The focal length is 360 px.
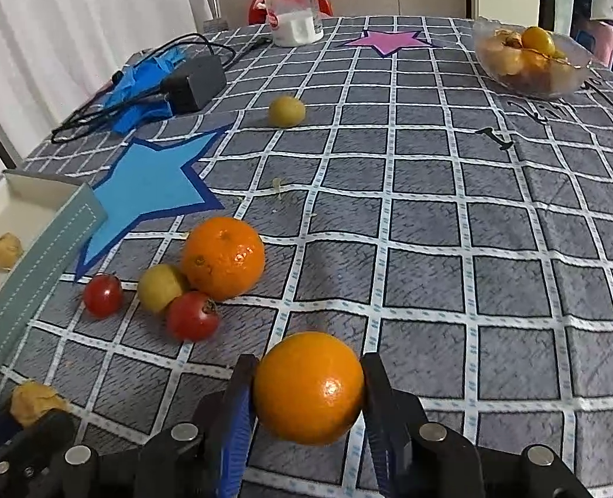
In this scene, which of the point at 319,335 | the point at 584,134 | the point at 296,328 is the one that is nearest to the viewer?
the point at 319,335

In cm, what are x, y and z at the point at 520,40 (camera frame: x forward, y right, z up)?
(27.6, 21.6, 21.7)

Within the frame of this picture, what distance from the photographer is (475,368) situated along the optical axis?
12.8 cm

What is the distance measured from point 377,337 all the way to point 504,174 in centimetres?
13.9

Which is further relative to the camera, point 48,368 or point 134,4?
point 134,4

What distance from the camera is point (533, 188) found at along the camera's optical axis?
0.613 ft

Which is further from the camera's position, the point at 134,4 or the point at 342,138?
the point at 134,4

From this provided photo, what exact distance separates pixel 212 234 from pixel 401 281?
0.088 m

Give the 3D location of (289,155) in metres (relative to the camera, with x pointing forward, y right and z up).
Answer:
(0.242, -0.012, 0.064)

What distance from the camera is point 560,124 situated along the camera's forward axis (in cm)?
22.9

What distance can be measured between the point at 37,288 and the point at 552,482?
271mm

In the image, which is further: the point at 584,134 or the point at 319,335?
the point at 584,134

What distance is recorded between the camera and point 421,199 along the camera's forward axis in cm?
19.6

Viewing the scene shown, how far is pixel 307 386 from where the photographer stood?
3.57 inches

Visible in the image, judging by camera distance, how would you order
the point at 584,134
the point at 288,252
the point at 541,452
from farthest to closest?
the point at 584,134, the point at 288,252, the point at 541,452

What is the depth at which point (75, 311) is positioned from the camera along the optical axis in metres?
0.185

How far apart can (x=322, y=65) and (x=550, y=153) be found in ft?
0.822

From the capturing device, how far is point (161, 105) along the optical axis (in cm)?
31.9

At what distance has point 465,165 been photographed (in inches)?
8.24

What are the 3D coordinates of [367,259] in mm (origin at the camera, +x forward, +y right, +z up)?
(173, 29, -5)

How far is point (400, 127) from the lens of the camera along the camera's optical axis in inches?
9.75

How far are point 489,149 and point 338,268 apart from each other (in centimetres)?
14.4
